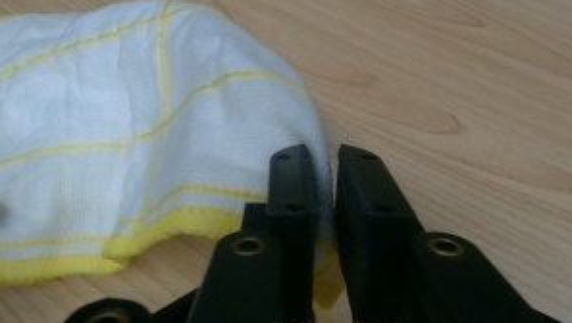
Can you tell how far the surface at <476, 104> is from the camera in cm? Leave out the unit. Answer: 18.0
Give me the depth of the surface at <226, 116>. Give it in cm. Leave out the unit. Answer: 12.5
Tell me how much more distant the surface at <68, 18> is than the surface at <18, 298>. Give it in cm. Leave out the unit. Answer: 3.8
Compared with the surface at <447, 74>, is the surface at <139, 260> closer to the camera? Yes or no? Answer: Yes.
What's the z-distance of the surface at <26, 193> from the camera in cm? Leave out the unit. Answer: 13.9
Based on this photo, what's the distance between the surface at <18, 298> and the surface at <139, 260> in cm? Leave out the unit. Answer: 4.5
